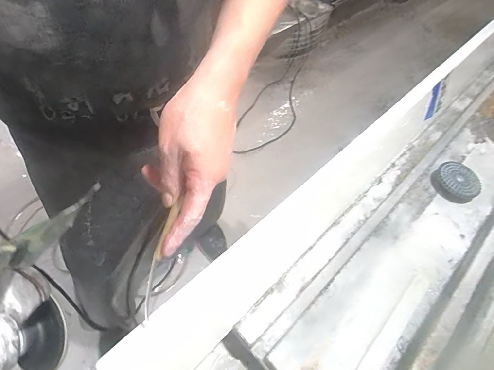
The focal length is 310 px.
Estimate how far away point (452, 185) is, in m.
0.562
